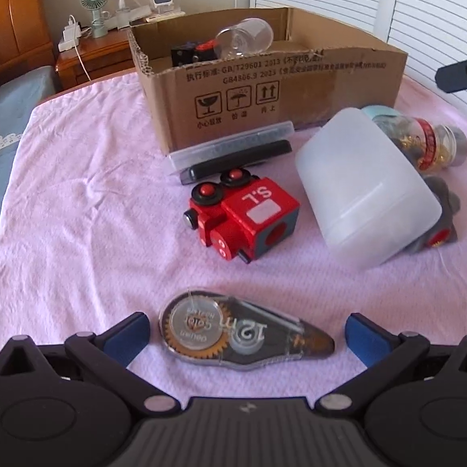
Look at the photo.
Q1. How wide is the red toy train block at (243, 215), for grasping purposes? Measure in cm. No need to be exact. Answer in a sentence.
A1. The physical width of the red toy train block at (243, 215) comes out to 5 cm.

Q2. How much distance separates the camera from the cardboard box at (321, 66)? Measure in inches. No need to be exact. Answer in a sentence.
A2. Seen from the camera, the cardboard box at (321, 66) lies at a depth of 8 in.

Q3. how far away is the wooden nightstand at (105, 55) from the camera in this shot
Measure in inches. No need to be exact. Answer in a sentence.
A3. Looking through the camera, the wooden nightstand at (105, 55) is about 26 in away.

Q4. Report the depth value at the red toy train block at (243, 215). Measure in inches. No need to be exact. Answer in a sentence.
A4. In this image, the depth of the red toy train block at (243, 215) is roughly 6 in.

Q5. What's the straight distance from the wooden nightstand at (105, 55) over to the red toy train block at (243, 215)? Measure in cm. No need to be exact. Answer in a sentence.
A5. The distance of the wooden nightstand at (105, 55) from the red toy train block at (243, 215) is about 83 cm.

